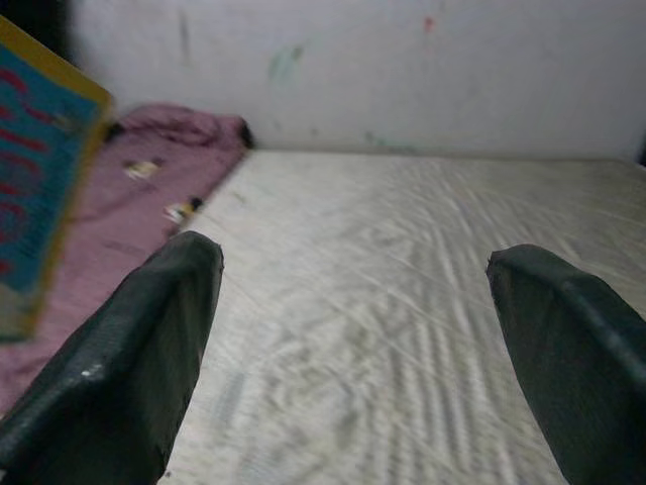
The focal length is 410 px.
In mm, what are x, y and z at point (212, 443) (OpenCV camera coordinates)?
(-134, 248, 495)

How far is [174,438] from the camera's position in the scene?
78 millimetres

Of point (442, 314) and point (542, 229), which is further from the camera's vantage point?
point (542, 229)

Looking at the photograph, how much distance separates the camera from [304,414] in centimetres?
52.8

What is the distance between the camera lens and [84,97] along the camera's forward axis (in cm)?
26.5

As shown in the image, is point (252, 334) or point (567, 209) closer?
point (252, 334)

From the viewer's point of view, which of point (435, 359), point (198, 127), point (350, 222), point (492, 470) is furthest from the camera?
point (198, 127)

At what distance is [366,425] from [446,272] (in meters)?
0.377

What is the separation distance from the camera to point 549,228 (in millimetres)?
946

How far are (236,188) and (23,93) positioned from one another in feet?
2.992

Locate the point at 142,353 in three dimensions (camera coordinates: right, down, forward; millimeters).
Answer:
(-27, 17, 61)

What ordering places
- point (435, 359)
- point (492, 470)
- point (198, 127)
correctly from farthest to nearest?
1. point (198, 127)
2. point (435, 359)
3. point (492, 470)

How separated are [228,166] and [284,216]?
1.087ft

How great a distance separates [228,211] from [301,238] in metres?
0.229

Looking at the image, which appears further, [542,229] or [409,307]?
[542,229]

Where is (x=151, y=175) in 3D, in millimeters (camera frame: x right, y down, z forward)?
(-471, -171, 1130)

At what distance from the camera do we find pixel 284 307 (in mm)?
706

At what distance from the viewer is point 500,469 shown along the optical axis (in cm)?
46.5

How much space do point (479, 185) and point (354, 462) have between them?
2.924ft

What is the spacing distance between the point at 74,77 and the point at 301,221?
72.1cm

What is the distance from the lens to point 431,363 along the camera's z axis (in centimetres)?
59.9

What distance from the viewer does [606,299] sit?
0.069 meters

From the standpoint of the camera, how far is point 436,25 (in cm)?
119.8
